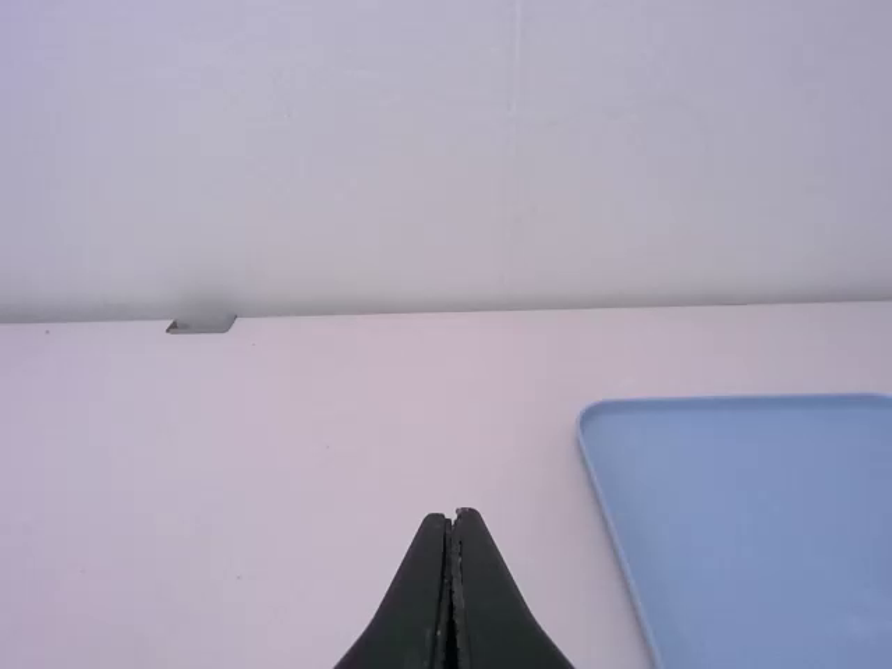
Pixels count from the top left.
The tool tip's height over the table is 19.4 cm.
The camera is 27.3 cm above the table.
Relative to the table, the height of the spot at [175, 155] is 16.1 cm.
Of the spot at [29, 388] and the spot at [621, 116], the spot at [621, 116] is higher.
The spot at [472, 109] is 19.4 cm above the table.
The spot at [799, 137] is 16.5 cm above the table.
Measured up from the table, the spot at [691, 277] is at 2.2 cm.
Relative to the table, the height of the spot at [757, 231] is 7.2 cm.
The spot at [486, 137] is 17.0 cm above the table.
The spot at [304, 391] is 0.0 cm above the table.
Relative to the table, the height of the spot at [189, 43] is 25.3 cm.
